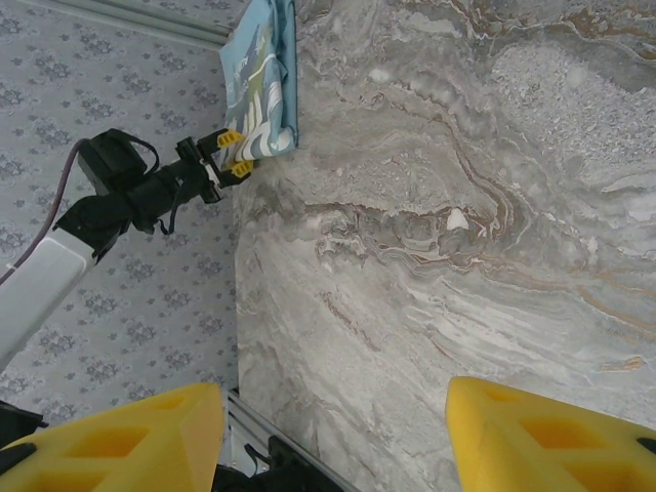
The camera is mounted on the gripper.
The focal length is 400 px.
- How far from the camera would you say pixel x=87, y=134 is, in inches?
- about 27.4 inches
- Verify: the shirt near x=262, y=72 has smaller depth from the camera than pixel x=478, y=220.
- no
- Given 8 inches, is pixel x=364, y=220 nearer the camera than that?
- no
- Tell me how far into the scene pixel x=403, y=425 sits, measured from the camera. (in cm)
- about 38.6 centimeters
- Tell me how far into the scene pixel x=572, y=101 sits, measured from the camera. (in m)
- about 0.251 meters
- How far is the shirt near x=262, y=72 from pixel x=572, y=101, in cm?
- about 43.1 centimeters
